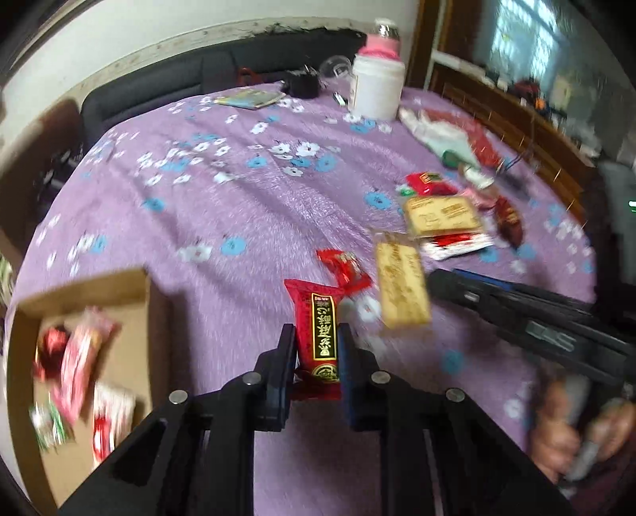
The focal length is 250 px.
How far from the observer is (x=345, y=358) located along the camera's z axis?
89 millimetres

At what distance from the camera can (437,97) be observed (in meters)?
0.458

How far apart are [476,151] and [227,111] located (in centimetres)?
41.7

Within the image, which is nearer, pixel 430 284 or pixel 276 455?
pixel 276 455

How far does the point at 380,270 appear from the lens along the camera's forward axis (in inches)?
6.61

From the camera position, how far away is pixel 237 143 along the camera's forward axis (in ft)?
0.895

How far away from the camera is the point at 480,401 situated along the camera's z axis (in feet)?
0.407

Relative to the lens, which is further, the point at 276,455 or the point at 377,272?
the point at 377,272

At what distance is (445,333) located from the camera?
154 millimetres

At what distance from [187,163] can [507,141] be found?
1.106 meters

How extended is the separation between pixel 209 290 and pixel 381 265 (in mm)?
125

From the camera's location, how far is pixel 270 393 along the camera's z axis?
0.071 metres

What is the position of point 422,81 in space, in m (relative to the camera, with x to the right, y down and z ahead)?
(0.664, -1.159, 1.081)

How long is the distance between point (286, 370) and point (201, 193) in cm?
20.4

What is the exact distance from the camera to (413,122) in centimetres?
31.3

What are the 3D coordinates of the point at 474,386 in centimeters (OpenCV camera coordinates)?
(11.2, 8.4, 13.1)

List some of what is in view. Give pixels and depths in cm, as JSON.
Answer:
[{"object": "red snack bar", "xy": [320, 329], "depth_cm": 11.2}, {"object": "cardboard box", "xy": [139, 313], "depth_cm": 14.8}, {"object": "dark sofa", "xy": [223, 75], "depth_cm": 88.8}]

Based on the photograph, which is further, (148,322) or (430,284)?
(430,284)
